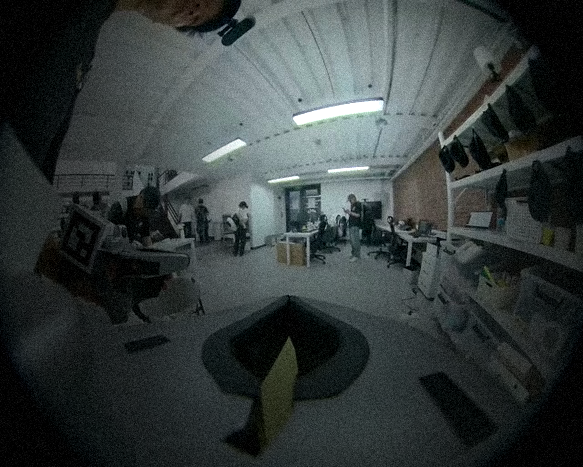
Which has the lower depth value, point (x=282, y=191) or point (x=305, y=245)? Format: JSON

{"value": "point (x=305, y=245)"}

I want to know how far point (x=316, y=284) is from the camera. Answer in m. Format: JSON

{"value_m": 2.20}

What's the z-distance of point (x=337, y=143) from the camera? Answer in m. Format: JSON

{"value_m": 2.90}

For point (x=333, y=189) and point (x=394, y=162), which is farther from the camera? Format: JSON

{"value": "point (x=333, y=189)"}

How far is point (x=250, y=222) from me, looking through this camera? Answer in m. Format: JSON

{"value_m": 4.66}

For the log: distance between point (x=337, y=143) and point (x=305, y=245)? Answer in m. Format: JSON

{"value_m": 2.60}

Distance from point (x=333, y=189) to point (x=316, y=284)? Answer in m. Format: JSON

{"value_m": 4.02}

